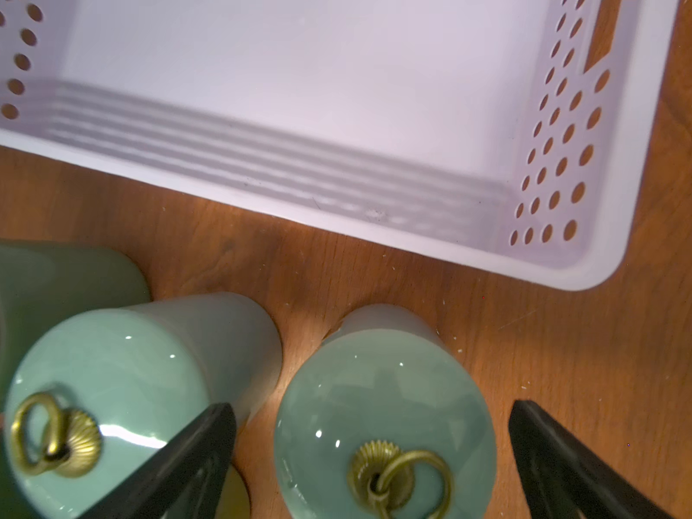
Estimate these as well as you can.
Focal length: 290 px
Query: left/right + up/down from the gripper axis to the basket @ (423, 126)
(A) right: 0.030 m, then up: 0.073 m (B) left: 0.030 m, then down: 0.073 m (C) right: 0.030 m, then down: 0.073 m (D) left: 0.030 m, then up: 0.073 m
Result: (A) right: 0.030 m, then up: 0.073 m
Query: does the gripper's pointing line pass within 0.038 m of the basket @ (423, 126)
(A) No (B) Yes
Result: (A) No
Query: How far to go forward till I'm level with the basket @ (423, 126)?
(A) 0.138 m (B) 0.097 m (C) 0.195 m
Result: (A) 0.138 m
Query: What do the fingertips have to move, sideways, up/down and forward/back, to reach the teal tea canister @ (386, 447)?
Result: right: 0.003 m, then down: 0.001 m, then back: 0.007 m
